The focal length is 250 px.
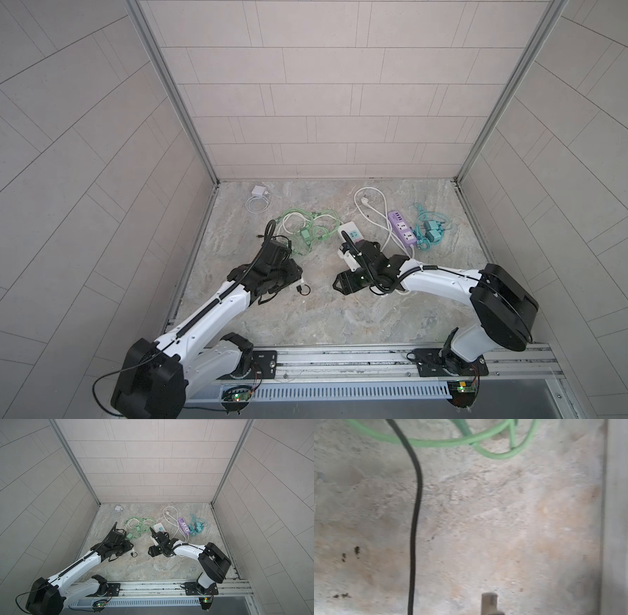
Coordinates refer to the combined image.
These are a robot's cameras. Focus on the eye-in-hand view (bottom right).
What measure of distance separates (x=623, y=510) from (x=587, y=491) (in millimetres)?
38

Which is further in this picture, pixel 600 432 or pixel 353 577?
pixel 600 432

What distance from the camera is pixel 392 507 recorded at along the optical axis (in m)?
0.16

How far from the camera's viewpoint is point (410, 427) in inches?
6.34

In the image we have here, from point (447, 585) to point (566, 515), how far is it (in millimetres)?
136

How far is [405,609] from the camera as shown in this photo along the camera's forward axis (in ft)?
0.55

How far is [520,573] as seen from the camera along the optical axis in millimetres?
221

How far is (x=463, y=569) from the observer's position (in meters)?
0.19

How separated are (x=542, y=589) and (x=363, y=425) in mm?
196

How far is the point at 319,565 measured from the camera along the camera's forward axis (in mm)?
137

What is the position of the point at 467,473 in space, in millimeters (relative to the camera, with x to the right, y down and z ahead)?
(-3, -29, 186)

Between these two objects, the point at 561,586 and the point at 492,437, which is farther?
the point at 561,586

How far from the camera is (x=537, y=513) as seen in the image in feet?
0.74

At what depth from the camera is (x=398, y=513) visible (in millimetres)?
160

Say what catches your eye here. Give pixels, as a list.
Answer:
- thin black cable (416, 511)

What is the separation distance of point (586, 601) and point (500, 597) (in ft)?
0.41

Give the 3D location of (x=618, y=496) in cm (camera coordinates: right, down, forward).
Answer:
(14.7, -1.7, 26.2)

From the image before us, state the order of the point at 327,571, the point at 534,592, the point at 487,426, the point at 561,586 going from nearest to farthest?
the point at 327,571 < the point at 487,426 < the point at 534,592 < the point at 561,586
